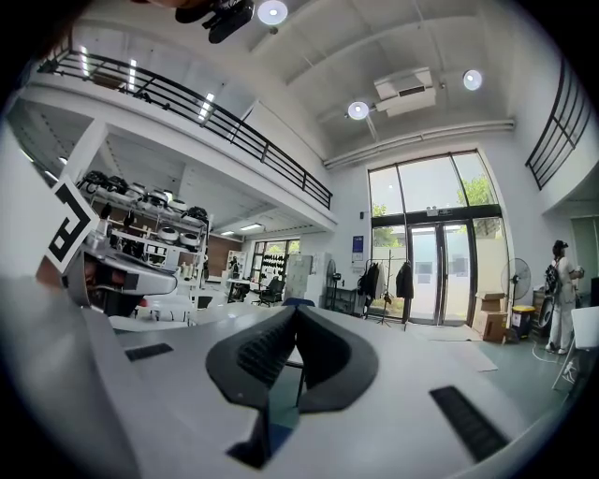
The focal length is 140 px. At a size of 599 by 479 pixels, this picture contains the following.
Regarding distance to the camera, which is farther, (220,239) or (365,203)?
(220,239)

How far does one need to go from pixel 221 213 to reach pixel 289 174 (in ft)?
9.235

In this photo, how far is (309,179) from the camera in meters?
4.090

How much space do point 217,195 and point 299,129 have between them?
3098mm

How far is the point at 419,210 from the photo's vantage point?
10.022 ft

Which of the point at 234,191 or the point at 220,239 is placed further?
the point at 220,239

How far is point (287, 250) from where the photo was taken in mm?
6028

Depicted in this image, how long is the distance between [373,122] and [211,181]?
514.3cm

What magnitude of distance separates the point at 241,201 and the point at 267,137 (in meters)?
1.748

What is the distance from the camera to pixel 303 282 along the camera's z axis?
13.966 feet

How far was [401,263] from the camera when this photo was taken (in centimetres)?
315.0

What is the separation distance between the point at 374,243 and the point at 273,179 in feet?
10.349

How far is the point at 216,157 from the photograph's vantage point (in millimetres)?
1879

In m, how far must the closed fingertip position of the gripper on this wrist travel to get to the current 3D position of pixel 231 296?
5.432

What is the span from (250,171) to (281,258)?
436.1cm

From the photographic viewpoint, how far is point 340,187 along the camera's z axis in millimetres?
4672

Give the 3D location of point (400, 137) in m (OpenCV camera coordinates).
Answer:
(2.899, -2.901, 3.039)

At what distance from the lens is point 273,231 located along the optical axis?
637.2 centimetres

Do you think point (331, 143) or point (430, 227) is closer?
point (430, 227)

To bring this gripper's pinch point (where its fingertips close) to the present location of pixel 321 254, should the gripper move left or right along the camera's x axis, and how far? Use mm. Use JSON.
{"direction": "right", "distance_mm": 679}

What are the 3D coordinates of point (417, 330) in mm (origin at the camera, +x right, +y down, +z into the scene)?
(2503, 1951, 2142)

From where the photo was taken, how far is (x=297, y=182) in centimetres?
369.7

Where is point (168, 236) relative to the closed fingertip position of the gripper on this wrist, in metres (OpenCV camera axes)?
(-1.752, -0.079, 1.404)

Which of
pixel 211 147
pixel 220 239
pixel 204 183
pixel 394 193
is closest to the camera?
pixel 211 147

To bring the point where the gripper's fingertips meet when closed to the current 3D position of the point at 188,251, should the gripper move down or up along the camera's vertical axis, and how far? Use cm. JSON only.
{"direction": "down", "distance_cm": 12.7}

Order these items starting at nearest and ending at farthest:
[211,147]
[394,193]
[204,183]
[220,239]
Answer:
[211,147]
[204,183]
[394,193]
[220,239]

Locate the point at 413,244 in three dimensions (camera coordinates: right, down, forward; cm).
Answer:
(293.4, 16.7, 306.9)
